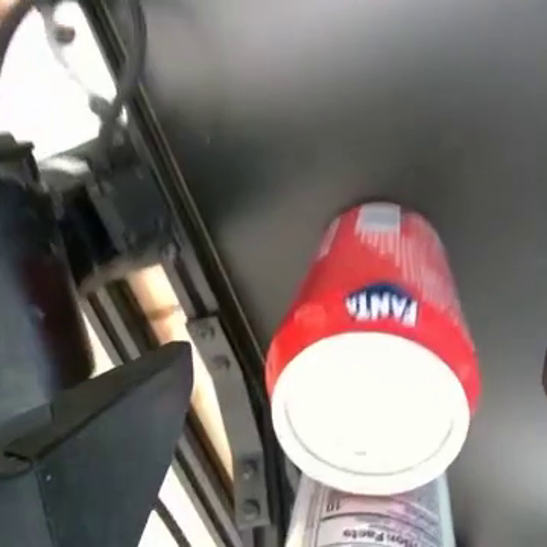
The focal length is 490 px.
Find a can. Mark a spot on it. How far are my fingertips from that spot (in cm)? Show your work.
Where the fingertips would meet: pixel (368, 364), depth ≈ 11.0 cm
Can: pixel (373, 363), depth ≈ 13.3 cm
Forward = object depth - fingertip depth = 13.3 - 11.0 = 2.3 cm
Right of the fingertips ≈ 0.4 cm
Down from the fingertips ≈ 0.4 cm
Straight-line distance = sqrt(forward^2 + right^2 + down^2) = sqrt(2.3^2 + 0.4^2 + 0.4^2) = 2.4 cm
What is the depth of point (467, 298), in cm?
25.7
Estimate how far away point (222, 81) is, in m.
0.235
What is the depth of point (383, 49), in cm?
21.8
